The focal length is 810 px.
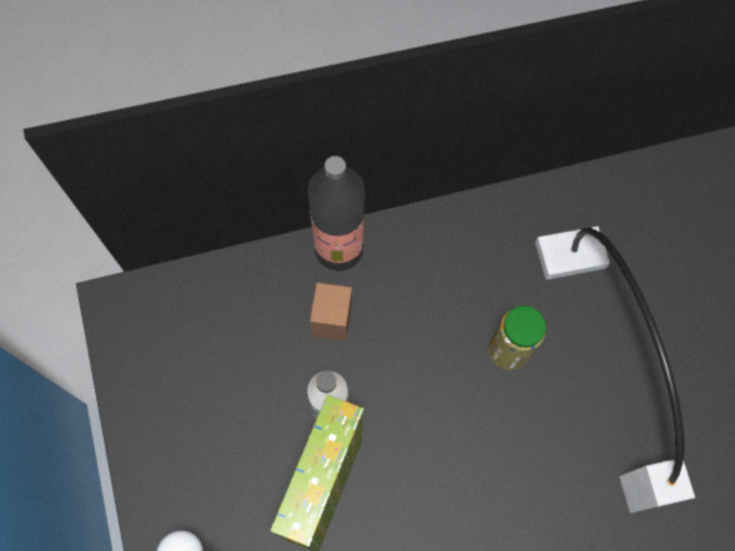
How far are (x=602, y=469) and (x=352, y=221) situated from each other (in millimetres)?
593

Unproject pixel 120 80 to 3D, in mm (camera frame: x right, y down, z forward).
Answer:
(-747, -590, 2523)

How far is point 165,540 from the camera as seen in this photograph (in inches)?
46.81

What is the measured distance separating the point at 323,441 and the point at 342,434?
0.087ft

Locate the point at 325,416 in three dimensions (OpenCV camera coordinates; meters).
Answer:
(-0.057, 0.190, 1.086)

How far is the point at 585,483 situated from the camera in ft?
4.374

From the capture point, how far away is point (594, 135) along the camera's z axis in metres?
1.992

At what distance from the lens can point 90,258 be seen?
2.315 meters

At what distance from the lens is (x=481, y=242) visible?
1.488 m

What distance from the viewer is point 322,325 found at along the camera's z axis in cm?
135.2

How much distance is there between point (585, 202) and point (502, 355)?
37.8 cm

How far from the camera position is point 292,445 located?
1350 millimetres

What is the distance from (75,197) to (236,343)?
0.487m

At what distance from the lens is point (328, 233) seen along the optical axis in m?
1.314

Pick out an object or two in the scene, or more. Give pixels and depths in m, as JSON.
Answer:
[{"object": "box", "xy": [331, 312], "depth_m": 1.343}, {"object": "jar", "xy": [517, 337], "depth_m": 1.263}, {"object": "bottle", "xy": [337, 215], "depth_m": 1.245}]
